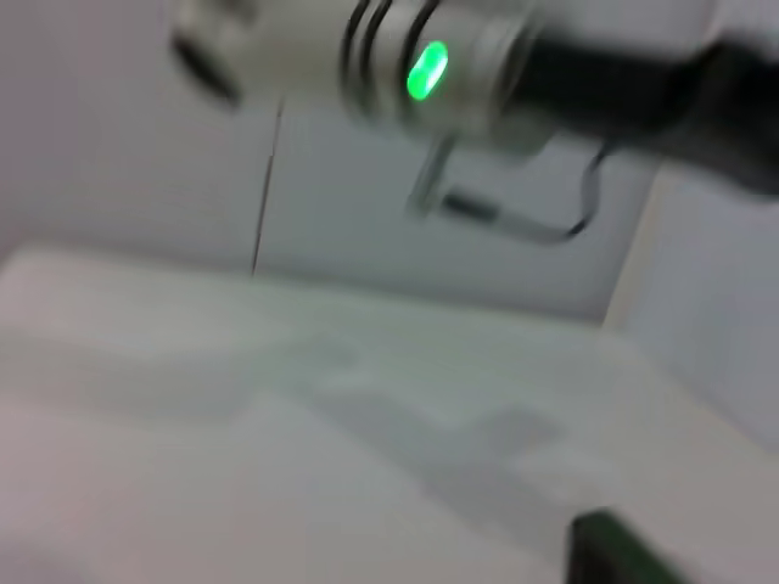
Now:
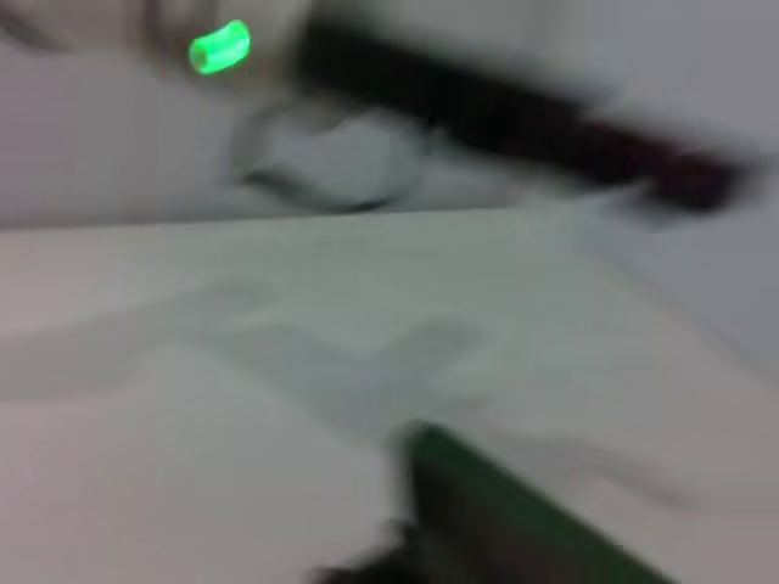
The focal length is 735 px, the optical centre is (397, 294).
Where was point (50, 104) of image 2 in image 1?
[192, 150]
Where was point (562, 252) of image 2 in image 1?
[648, 374]
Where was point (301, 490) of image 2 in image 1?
[402, 552]
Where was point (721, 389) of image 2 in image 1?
out of view
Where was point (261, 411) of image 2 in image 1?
[360, 468]
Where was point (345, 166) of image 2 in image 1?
[443, 254]
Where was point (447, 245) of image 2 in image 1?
[534, 346]
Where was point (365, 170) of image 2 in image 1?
[461, 263]
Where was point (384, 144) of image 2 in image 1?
[484, 241]
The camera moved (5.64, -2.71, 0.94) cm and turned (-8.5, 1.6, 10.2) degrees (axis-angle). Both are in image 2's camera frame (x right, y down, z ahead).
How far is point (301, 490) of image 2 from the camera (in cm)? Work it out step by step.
Match in image 1: (402, 552)
Lens distortion: small
Corrected for the turn = (402, 552) rotated by (8.5, -1.6, -10.2) degrees = (416, 432)
Shift in x = 416 − 301 = 115 px
Pixels from centre = 416 − 397 = 19 px
Depth = (focal length × move right − pixels from centre × move ahead) / shift = (735 × 5.64 − 19 × 0.94) / 115 = (4145.4 − 17.86) / 115 = 4127.54 / 115 = 35.9 cm
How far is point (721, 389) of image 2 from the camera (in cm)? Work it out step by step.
Match in image 1: out of view, so can't triangulate
Depth ≈ 46.9 cm
